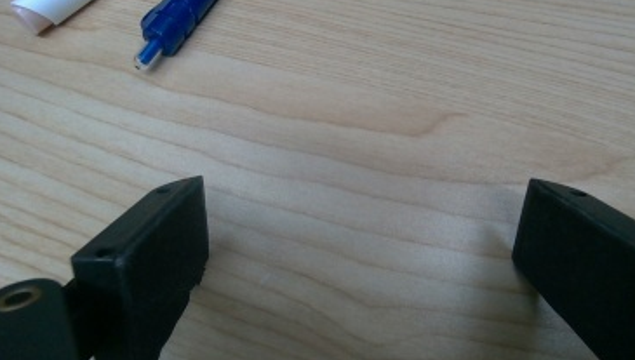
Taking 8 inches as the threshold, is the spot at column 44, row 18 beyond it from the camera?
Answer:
No.
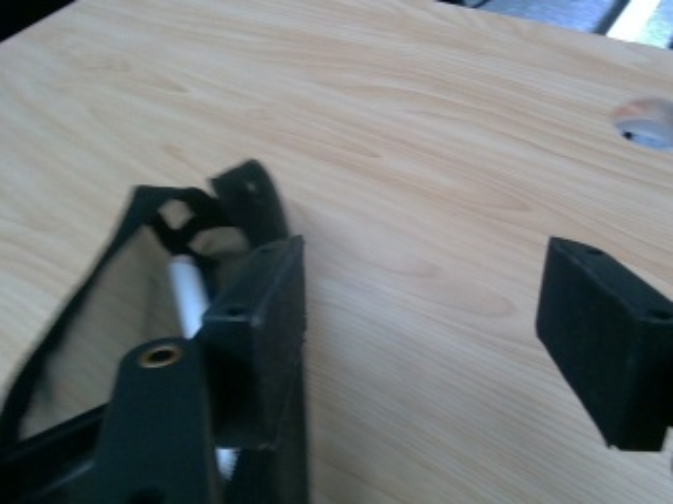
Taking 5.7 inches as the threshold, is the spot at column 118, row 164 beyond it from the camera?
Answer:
Yes.
